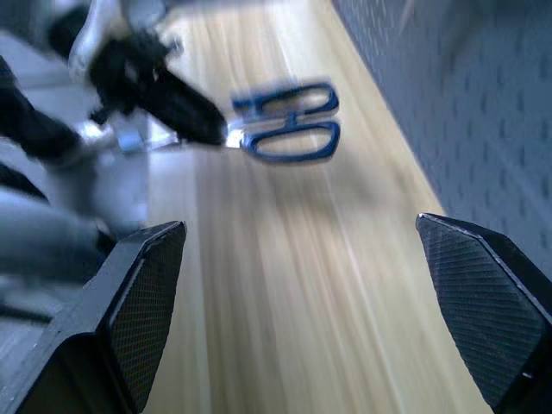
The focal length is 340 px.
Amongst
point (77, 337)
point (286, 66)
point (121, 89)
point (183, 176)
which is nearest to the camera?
point (77, 337)

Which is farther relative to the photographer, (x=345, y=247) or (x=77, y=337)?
(x=345, y=247)

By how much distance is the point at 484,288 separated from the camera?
0.239 ft

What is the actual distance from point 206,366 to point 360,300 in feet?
0.441

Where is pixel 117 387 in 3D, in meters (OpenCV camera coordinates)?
(-0.029, 0.034, 0.064)

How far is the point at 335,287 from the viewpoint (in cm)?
28.8

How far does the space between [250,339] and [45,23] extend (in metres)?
0.281

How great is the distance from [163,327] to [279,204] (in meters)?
0.259

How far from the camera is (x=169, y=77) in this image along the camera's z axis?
280 mm

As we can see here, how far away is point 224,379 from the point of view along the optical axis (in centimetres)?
26.0

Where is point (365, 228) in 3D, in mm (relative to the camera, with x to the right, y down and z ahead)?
(88, 20, 314)

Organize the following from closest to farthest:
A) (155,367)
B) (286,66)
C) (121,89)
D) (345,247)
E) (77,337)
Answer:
(77,337), (155,367), (121,89), (345,247), (286,66)

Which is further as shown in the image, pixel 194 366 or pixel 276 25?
pixel 276 25

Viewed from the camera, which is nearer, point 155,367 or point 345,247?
point 155,367

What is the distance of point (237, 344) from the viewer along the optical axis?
0.892 ft

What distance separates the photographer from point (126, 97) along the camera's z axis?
0.270m

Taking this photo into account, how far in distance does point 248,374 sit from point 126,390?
0.712ft

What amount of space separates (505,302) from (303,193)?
27.8cm

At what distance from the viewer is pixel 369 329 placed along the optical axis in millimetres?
267

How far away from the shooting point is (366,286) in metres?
0.285

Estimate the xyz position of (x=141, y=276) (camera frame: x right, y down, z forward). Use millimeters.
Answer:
(-27, 15, 71)

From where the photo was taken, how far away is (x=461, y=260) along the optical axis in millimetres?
82

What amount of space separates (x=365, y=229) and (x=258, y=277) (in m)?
0.107
